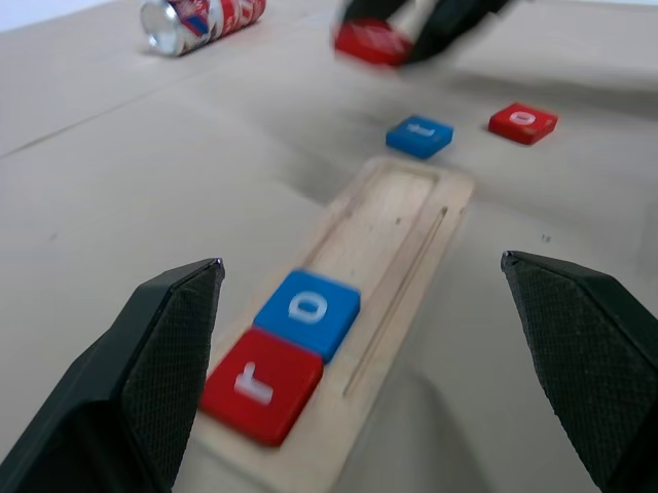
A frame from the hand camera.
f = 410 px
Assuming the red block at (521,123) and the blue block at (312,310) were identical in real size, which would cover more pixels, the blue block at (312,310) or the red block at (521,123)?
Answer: the blue block
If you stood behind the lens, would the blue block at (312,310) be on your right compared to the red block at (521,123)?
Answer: no
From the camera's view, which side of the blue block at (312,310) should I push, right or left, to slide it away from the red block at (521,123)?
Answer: right
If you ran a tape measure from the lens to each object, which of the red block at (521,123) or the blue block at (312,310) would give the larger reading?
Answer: the red block
